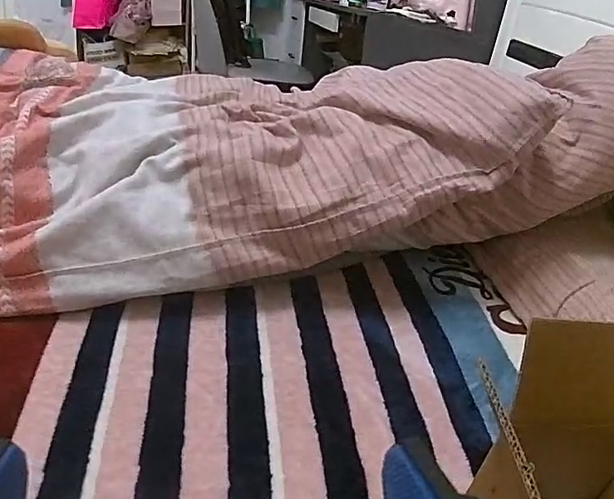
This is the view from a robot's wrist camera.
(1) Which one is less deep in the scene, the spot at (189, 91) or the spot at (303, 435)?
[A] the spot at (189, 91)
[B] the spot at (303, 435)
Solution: [B]
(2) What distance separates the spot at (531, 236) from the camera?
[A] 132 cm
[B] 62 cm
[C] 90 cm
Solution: [B]
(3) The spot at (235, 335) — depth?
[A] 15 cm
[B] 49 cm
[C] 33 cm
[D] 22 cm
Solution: [B]
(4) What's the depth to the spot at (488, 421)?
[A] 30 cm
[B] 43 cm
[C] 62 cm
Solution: [B]
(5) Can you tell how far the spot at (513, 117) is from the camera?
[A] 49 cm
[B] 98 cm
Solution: [A]
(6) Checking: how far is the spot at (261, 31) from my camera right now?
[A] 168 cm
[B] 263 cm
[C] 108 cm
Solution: [B]
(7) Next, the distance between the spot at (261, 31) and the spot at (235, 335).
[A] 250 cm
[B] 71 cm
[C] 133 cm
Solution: [A]
